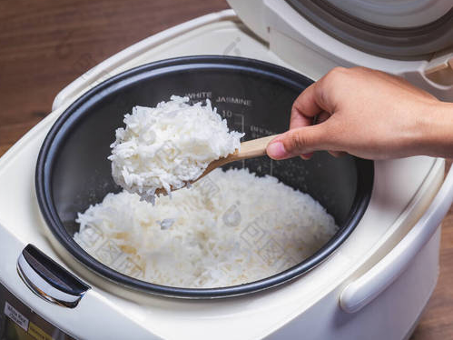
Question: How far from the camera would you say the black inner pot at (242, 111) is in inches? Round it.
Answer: The camera is separated from the black inner pot at (242, 111) by 30 inches.

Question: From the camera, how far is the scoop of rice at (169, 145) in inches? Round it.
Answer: Along the camera's viewing axis, the scoop of rice at (169, 145) is 26 inches out.

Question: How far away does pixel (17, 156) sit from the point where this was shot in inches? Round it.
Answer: From the viewpoint of this photo, pixel (17, 156) is 27 inches away.

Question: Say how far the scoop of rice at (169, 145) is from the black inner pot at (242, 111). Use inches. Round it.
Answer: The 3D distance between the scoop of rice at (169, 145) and the black inner pot at (242, 111) comes to 5 inches.

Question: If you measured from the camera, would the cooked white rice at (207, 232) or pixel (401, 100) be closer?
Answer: When the cooked white rice at (207, 232) and pixel (401, 100) are compared by distance to the camera, the closer is pixel (401, 100).

